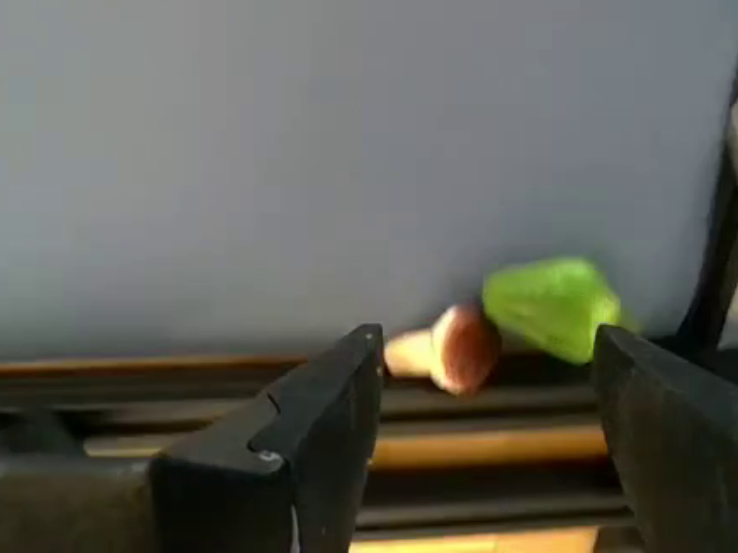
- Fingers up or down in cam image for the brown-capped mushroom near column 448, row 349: Down.
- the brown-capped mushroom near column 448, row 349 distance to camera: 166 millimeters.
